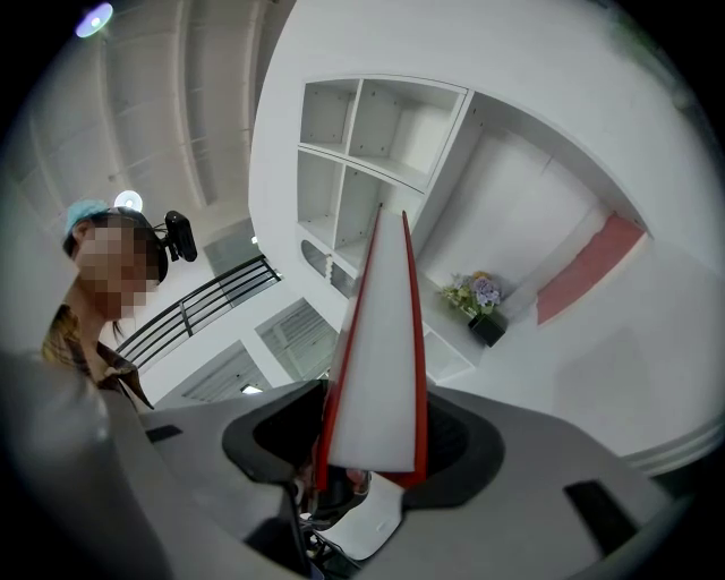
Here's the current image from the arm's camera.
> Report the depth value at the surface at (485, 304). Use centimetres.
52.4
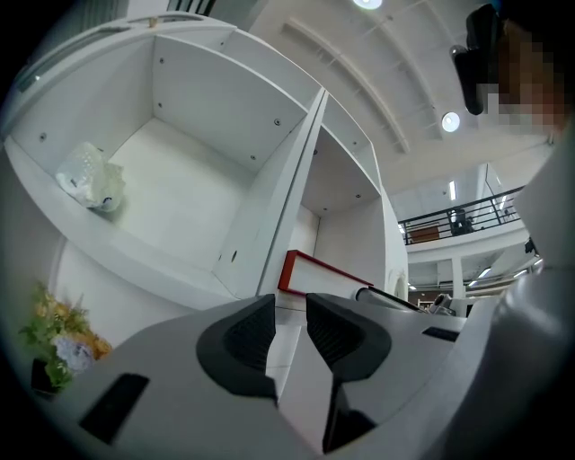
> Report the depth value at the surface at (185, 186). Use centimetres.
27.3
